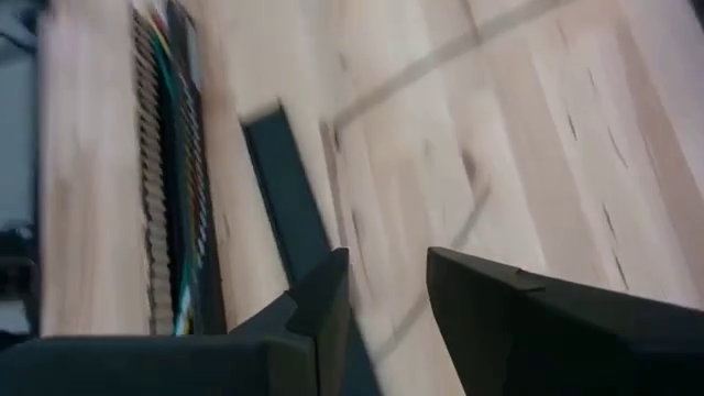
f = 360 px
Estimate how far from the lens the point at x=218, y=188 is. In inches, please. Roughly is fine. about 15 in
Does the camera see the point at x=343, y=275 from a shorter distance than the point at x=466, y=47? yes
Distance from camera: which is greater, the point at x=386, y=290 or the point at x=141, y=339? the point at x=386, y=290
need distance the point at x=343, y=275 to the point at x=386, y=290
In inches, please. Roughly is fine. about 10 in
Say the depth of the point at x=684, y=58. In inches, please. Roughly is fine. about 12 in
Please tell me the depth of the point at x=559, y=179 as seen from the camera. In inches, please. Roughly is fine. about 12 in
